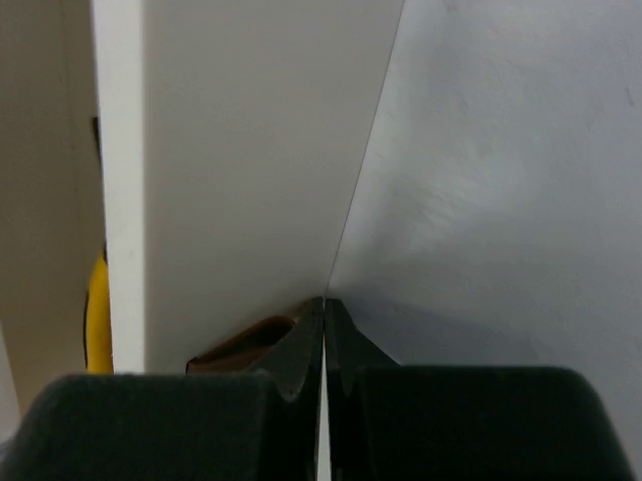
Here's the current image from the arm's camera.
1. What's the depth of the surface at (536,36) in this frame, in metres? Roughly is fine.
about 0.09 metres
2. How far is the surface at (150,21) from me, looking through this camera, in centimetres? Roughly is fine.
about 7 centimetres
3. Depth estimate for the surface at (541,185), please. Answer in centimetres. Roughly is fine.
about 10 centimetres
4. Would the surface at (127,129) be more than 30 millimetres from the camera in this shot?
yep
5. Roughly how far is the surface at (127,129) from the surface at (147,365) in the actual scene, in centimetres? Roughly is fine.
about 7 centimetres
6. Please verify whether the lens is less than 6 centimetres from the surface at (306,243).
nope
